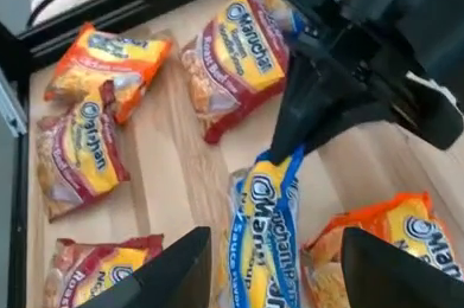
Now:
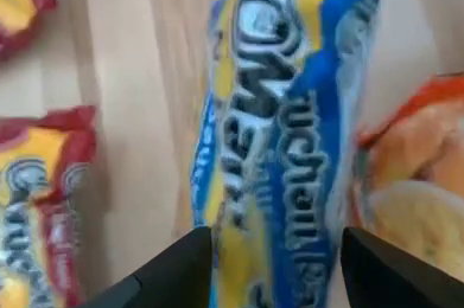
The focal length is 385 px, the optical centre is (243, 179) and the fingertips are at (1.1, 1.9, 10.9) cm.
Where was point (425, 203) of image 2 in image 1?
[337, 273]
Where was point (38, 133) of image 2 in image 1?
[125, 251]
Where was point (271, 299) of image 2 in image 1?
[279, 290]
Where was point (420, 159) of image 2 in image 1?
[333, 252]
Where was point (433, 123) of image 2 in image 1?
[337, 235]
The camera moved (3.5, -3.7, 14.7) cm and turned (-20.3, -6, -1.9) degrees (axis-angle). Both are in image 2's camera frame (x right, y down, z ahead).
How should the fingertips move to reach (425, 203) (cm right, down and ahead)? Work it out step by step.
Same point in image 1: (337, 273)
Lens distortion: small
Without the rotation = (337, 273) rotated by (20.3, 6, 1.9) degrees = (378, 139)
Shift in y = 139 - 203 = -64 px
Pixels from centre = 139 - 179 = -40 px
Depth = (focal length * move down - pixels from centre * move ahead) / shift = (385 * (-3.7) - (-40) * 14.7) / (-64) = (-1424.5 - (-588)) / (-64) = -836.5 / (-64) = 13.1 cm
Right of the camera = (x - centre x) * depth / focal length = (425 - 243) * 13.1 / 385 = 6.2 cm
Down from the camera = (y - centre y) * depth / focal length = (203 - 179) * 13.1 / 385 = 0.8 cm
Offset = (right, down, depth) - fingertips = (6.2, 0.8, 13.1) - (1.1, 1.9, 10.9) = (5.1, -1.1, 2.2) cm
Between the fingers? no
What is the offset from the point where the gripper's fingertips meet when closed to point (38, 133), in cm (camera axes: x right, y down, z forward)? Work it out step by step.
Same point in image 1: (125, 251)
Lens distortion: small
Without the rotation = (125, 251) rotated by (20.3, 6, 1.9) degrees = (168, 110)
Shift in x = 168 - 38 = 130 px
Pixels from centre = 168 - 243 = -75 px
Depth = (focal length * move right - pixels from centre * move ahead) / shift = (385 * 3.5 - (-75) * 14.7) / 130 = (1347.5 - (-1102.5)) / 130 = 2450 / 130 = 18.8 cm
Right of the camera = (x - centre x) * depth / focal length = (38 - 243) * 18.8 / 385 = -10.0 cm
Down from the camera = (y - centre y) * depth / focal length = (133 - 179) * 18.8 / 385 = -2.2 cm
Offset = (right, down, depth) - fingertips = (-10.0, -2.2, 18.8) - (1.1, 1.9, 10.9) = (-11.1, -4.1, 7.9) cm
Between the fingers? no
